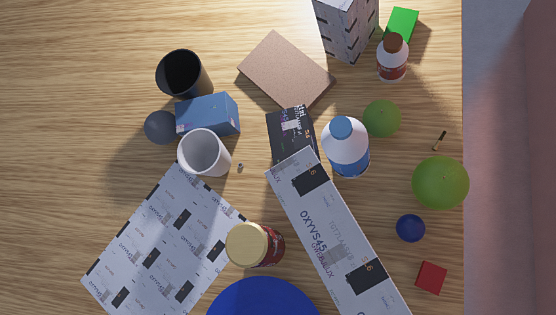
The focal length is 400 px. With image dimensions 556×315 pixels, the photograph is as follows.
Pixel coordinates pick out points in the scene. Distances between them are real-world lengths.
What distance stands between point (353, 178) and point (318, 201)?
30.4cm

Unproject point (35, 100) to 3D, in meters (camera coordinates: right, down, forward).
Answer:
(-0.547, -0.130, 0.905)

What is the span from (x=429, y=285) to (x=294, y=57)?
17.81 inches

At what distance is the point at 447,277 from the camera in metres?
0.617

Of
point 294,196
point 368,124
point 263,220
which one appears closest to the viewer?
point 294,196

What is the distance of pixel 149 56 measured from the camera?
857 millimetres

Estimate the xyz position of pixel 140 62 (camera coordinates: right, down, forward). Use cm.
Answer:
(-29.5, -20.5, 85.9)

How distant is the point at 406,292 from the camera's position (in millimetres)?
626

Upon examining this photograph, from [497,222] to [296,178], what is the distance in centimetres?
105.6

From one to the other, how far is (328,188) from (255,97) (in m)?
0.416

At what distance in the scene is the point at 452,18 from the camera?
0.715 m

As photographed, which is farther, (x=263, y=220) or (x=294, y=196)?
(x=263, y=220)

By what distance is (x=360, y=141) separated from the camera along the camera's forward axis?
55.4 cm

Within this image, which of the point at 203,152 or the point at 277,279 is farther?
the point at 203,152

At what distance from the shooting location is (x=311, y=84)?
72.8cm

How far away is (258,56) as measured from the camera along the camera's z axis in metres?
0.769

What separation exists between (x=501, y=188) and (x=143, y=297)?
1.077 meters

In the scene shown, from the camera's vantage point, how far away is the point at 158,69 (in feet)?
2.424

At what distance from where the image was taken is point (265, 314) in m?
0.666

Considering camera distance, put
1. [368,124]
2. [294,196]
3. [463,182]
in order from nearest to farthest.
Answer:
[294,196]
[463,182]
[368,124]

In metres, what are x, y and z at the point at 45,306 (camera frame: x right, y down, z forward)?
(-0.448, 0.288, 0.773)

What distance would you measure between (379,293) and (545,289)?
3.261 feet
